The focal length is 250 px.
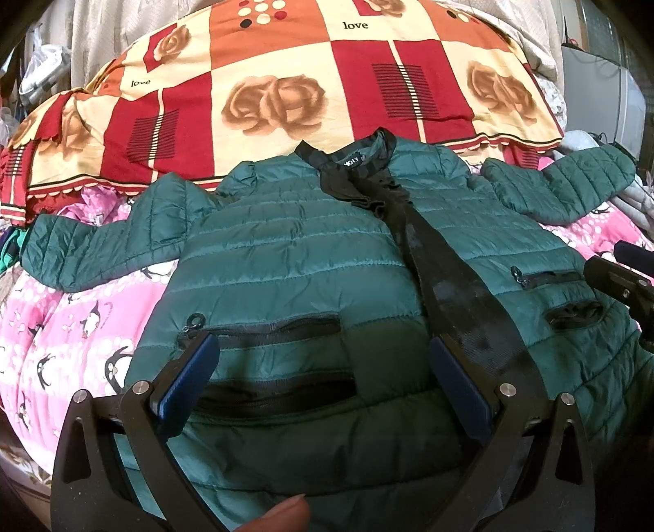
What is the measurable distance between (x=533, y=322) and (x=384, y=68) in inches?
20.38

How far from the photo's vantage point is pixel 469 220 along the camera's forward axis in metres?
0.24

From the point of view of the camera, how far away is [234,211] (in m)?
0.28

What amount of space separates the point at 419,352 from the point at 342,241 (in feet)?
0.38

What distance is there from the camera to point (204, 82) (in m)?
0.39

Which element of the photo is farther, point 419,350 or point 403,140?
point 403,140

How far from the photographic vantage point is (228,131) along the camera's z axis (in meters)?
0.41

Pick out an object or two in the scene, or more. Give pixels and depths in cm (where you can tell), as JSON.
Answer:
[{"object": "pink penguin bedspread", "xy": [61, 327]}, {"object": "dark green quilted jacket", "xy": [294, 245], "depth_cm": 21.4}]

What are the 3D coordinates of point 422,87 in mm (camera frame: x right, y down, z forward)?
(205, -376, 395)

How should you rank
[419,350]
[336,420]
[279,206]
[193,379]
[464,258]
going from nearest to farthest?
[193,379] < [336,420] < [419,350] < [464,258] < [279,206]

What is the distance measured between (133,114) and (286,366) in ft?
2.09

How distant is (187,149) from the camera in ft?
1.34

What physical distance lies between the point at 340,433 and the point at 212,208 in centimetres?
28.7

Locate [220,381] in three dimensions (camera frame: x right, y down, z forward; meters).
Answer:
(-0.061, 0.066, 0.129)

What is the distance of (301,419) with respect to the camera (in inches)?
4.27

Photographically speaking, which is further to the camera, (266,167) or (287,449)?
(266,167)

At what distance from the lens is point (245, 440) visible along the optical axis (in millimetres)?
100

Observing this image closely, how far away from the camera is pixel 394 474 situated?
81 mm
